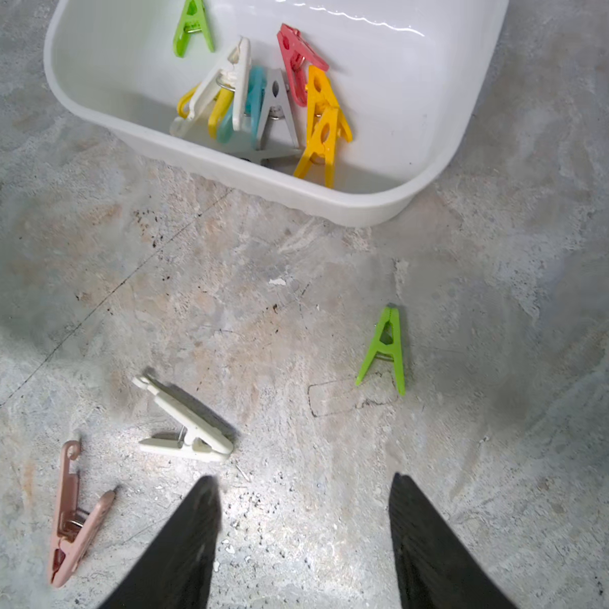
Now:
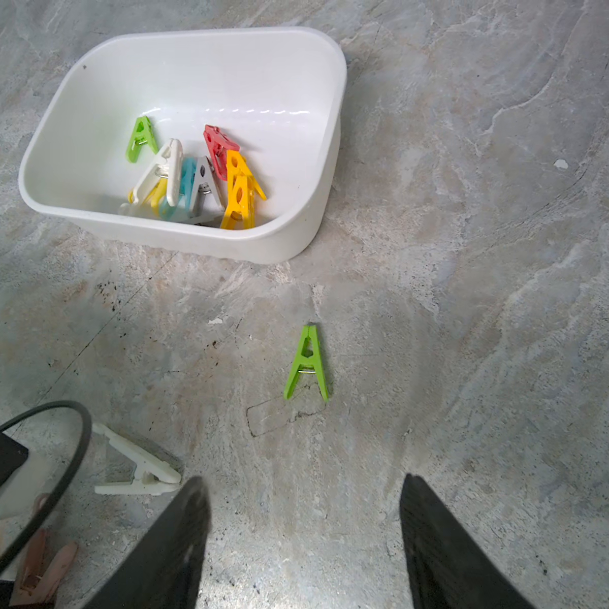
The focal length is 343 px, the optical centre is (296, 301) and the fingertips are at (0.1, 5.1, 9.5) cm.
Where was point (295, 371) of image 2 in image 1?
[371, 357]
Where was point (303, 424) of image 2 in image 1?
[370, 413]
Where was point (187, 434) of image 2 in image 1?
[240, 402]
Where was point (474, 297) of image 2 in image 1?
[581, 307]
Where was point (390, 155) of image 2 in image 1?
[510, 112]
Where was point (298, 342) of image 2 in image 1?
[377, 324]
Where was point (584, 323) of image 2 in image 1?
out of view
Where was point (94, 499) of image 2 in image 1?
[134, 451]
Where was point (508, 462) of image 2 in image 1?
[584, 486]
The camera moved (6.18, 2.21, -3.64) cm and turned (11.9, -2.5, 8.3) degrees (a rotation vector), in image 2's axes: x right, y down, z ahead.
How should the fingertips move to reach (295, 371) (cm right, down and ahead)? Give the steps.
In image 1: (371, 357)
Lens distortion: small
With the camera's turn undone = (371, 357) rotated by (-11.9, 2.5, -8.3) degrees = (405, 421)
Parallax in x = 405 - 295 = 110 px
Pixels from centre = 405 - 296 = 109 px
Depth = (focal length × move right - pixels from centre × move ahead) / parallax = (343 × 6.18 - 109 × (-3.64)) / 110 = (2119.74 - (-396.76)) / 110 = 2516.5 / 110 = 22.9 cm
Right of the camera ≈ -0.1 cm
Down from the camera ≈ 4.4 cm
From the fingertips = (right, down, depth) - fingertips = (-0.1, 4.4, 22.9) - (0.1, 5.1, 9.5) = (-0.2, -0.7, 13.4) cm
Between the fingers? no
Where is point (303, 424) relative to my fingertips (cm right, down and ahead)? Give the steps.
In image 1: (370, 413)
Lens distortion: small
With the camera's turn undone = (370, 413) rotated by (-11.9, 2.5, -8.3) degrees = (416, 486)
Parallax in x = 416 - 303 = 113 px
Pixels from centre = 416 - 296 = 120 px
Depth = (focal length × move right - pixels from centre × move ahead) / parallax = (343 × 6.18 - 120 × (-3.64)) / 113 = (2119.74 - (-436.8)) / 113 = 2556.54 / 113 = 22.6 cm
Right of the camera ≈ 0.4 cm
Down from the camera ≈ 7.6 cm
From the fingertips = (right, down, depth) - fingertips = (0.4, 7.6, 22.6) - (0.1, 5.1, 9.5) = (0.3, 2.5, 13.1) cm
Between the fingers? no
